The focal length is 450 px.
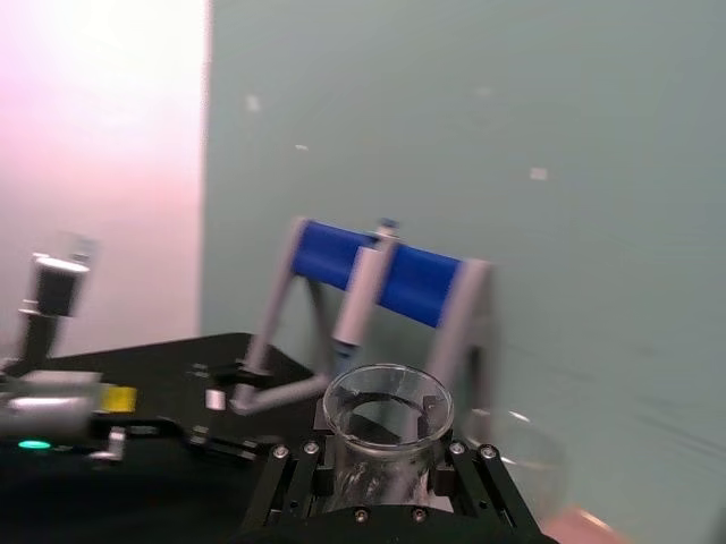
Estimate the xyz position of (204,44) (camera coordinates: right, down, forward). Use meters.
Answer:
(-0.338, -0.495, 0.963)

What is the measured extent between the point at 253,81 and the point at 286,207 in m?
0.27

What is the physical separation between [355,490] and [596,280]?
1.170 feet

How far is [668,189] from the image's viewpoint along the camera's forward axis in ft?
1.20

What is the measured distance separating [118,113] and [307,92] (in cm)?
44.6

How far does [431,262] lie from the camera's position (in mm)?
439

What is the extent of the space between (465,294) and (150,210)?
83.0cm

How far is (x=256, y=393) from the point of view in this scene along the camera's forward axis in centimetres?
66.4

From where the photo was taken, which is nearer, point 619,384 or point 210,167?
point 619,384

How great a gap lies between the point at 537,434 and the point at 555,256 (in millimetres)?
176

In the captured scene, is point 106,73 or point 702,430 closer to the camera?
point 702,430

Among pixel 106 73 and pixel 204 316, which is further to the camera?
pixel 204 316

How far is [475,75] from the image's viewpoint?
497mm

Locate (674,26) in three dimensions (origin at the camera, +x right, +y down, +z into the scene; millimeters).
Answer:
(254, -199, 359)

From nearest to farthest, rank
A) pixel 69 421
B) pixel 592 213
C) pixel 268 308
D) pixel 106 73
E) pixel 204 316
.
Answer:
1. pixel 69 421
2. pixel 592 213
3. pixel 268 308
4. pixel 106 73
5. pixel 204 316

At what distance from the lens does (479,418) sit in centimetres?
44.9

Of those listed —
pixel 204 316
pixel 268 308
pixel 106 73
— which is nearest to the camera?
pixel 268 308

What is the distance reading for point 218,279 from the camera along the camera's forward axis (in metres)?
1.02

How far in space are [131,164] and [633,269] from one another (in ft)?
3.08

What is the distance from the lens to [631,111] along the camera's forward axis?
0.38 meters

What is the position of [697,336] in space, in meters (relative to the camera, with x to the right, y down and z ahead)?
(0.271, 0.051, 0.356)

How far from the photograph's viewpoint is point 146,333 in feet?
3.46

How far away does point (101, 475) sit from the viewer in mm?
456
